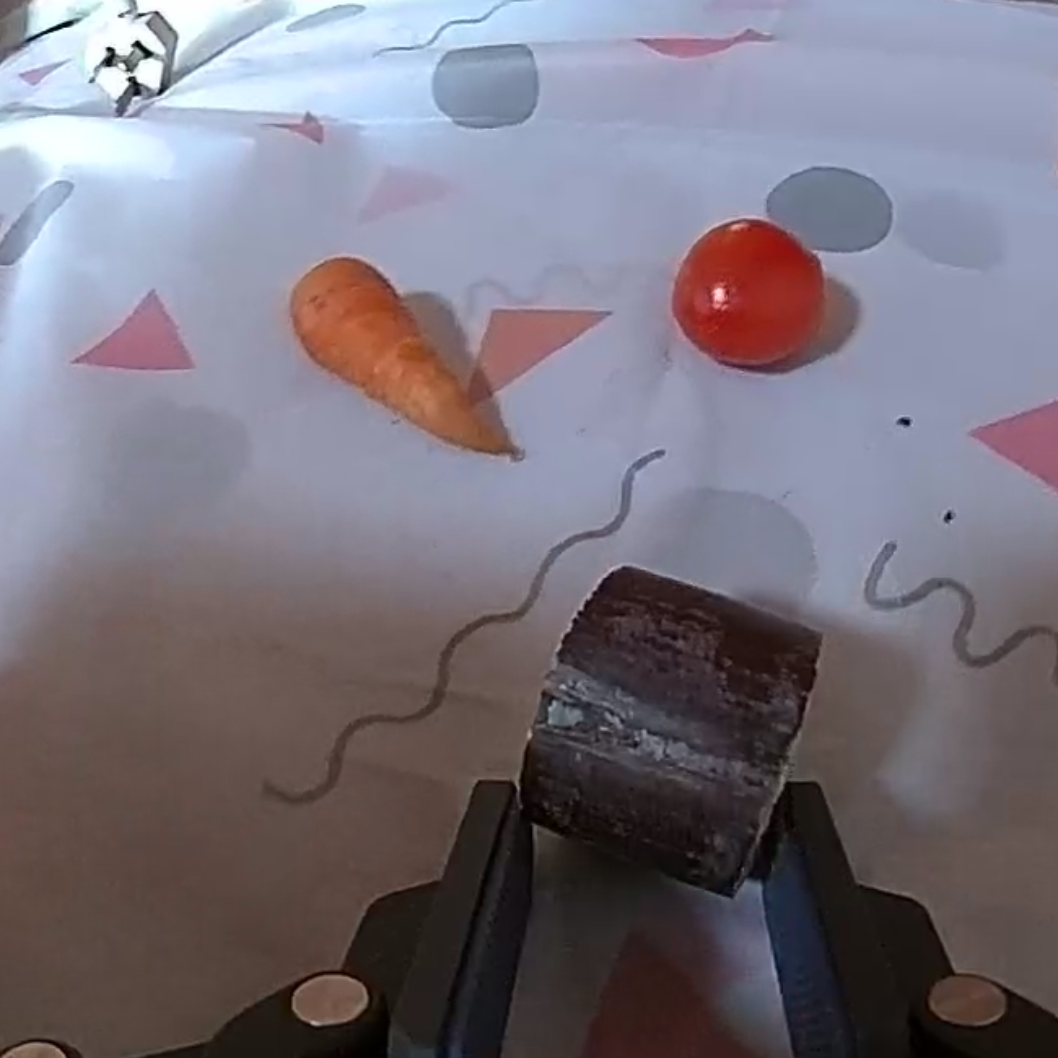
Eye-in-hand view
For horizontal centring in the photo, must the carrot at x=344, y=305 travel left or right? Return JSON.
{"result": "right"}
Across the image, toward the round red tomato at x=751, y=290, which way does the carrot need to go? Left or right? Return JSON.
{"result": "right"}
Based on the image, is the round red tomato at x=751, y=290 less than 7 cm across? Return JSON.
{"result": true}
